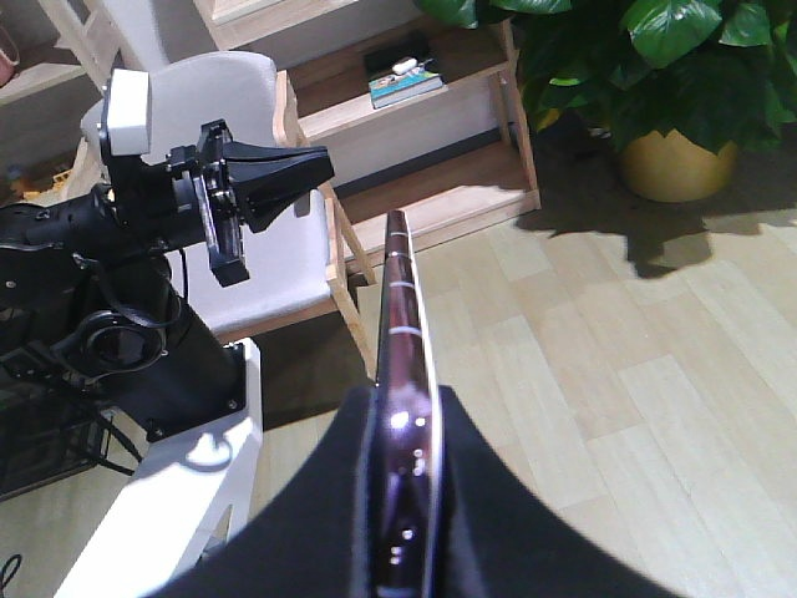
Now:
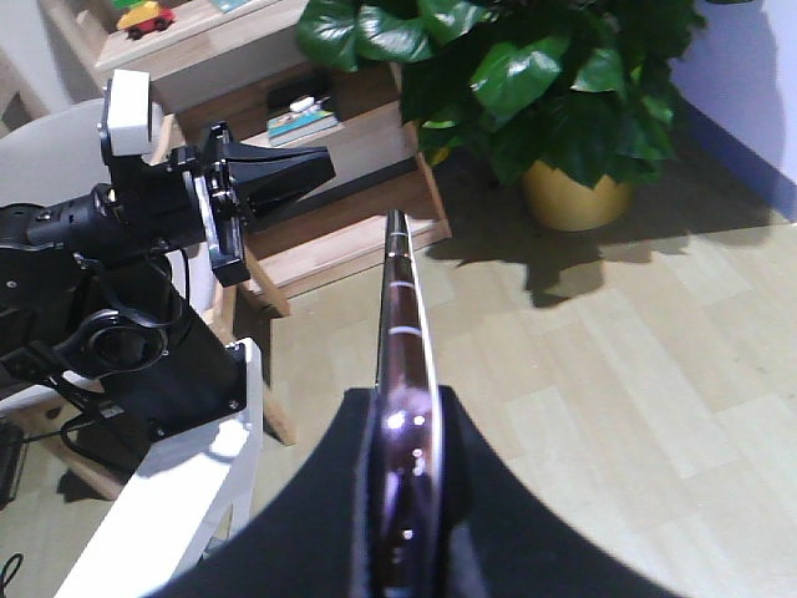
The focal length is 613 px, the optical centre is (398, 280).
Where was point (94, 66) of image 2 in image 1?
[210, 18]
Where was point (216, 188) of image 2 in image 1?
moved
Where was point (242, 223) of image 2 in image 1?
moved
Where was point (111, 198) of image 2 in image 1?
moved
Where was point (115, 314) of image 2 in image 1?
moved
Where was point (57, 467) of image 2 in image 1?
hidden
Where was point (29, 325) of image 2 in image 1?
on the gripper
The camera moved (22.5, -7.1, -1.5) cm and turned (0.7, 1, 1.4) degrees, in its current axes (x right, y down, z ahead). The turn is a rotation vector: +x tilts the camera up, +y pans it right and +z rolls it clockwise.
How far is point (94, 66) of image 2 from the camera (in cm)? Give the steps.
In image 1: (210, 18)
Lens distortion: small
With the camera's turn undone = (210, 18) rotated by (-0.7, -1, -1.4) degrees = (193, 30)
Parallax in x = 193 − 94 = 99 px
Pixels from centre = 193 − 398 = -205 px
Depth = (focal length × move right − pixels from centre × move ahead) ÷ parallax = (613 × 22.5 − (-205) × (-1.5)) ÷ 99 = (13792.5 − 307.5) ÷ 99 = 13485 ÷ 99 = 136.2 cm
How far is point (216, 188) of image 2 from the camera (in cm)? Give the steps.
In image 1: it moved, so can't triangulate
Depth ≈ 39.4 cm
